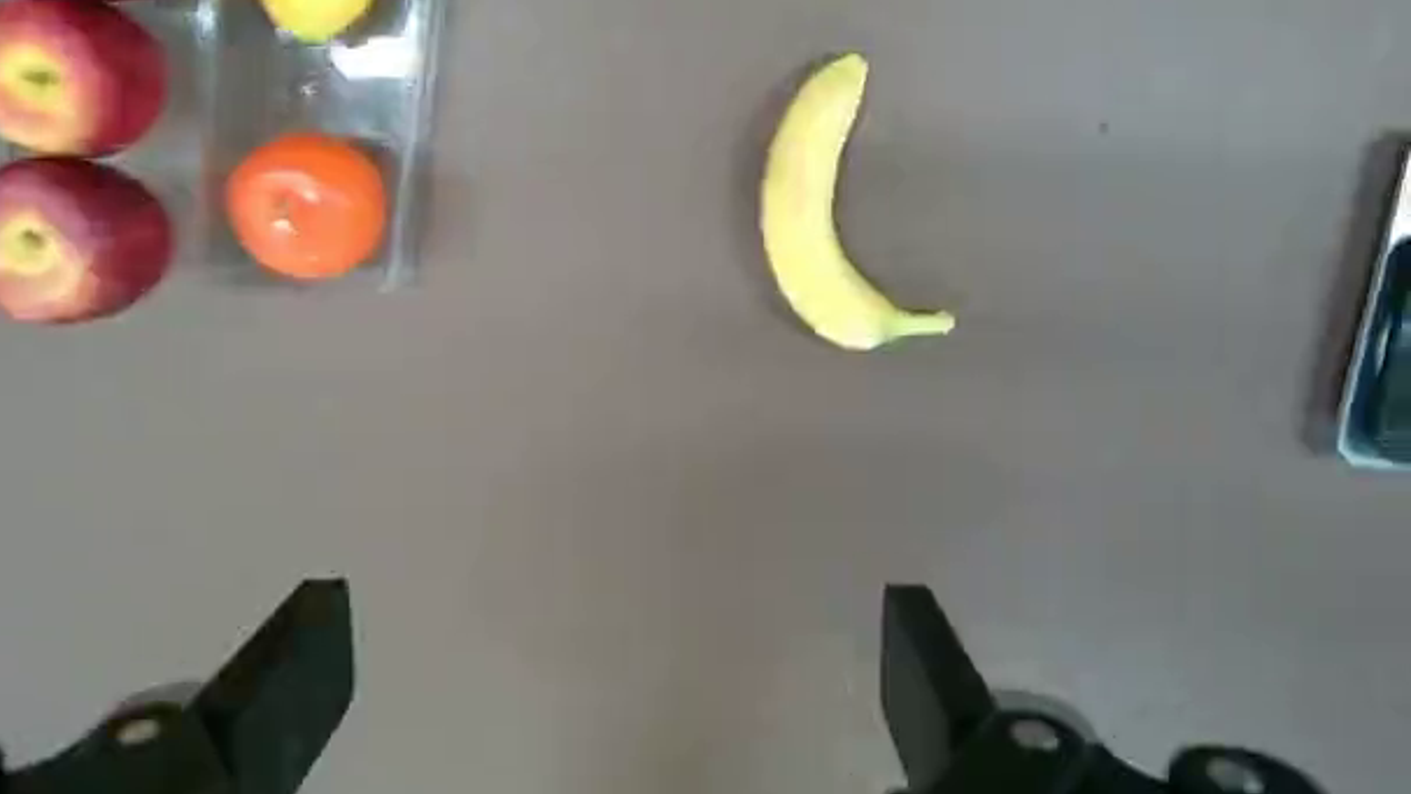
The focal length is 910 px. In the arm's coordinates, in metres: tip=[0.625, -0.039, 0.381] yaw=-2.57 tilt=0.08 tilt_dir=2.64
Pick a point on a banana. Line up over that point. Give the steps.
Banana: at (816, 210)
Where the gripper would land: (640, 263)
Gap right in the picture: about 0.095 m
Gap up in the picture: about 0.032 m
Picture right, in the arm's axes = (cos(yaw), sin(yaw)) = (cos(-2.57), sin(-2.57)) = (-0.841, -0.541)
Picture up, in the arm's axes = (-sin(yaw), cos(yaw)) = (0.541, -0.841)
Move = gap right * picture right + gap up * picture up = 0.095 * (-0.841, -0.541) + 0.032 * (0.541, -0.841) = (-0.063, -0.078) m
Goal = tip + move = (0.625, -0.039) + (-0.063, -0.078) = (0.562, -0.117) m
Length of the move = sqrt((-0.063)^2 + (-0.078)^2) = 0.100 m
Lined up before moving (within 0.02 m)? 0.100 >= 0.02, so no
